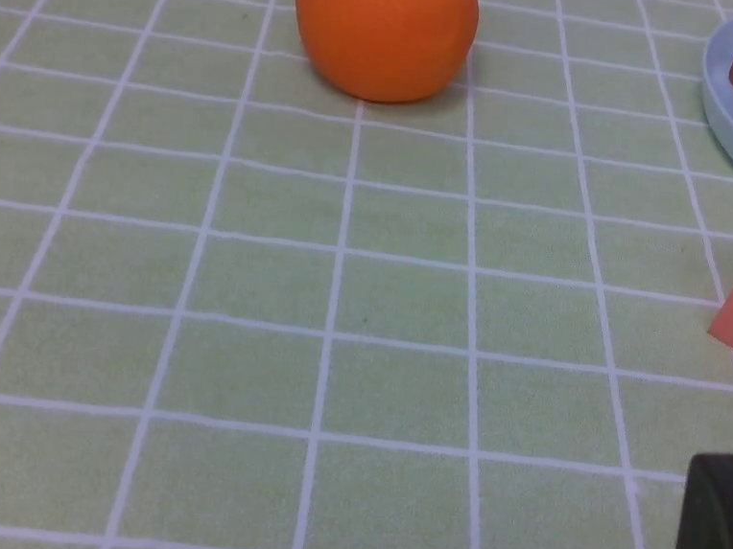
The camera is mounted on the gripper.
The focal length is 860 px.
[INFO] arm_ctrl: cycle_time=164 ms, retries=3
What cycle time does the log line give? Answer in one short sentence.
The cycle time is 164 ms.

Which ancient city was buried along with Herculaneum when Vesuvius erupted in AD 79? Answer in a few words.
Pompeii, in Italy

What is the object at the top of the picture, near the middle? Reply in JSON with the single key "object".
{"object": "orange"}

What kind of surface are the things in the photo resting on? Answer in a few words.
A green surface with pale grid lines

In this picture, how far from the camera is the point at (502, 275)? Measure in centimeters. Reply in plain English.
30.9 centimeters or so.

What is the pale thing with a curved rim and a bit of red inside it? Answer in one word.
Dish

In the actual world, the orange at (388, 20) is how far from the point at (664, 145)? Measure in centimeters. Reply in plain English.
They're about 13.7 centimeters apart.

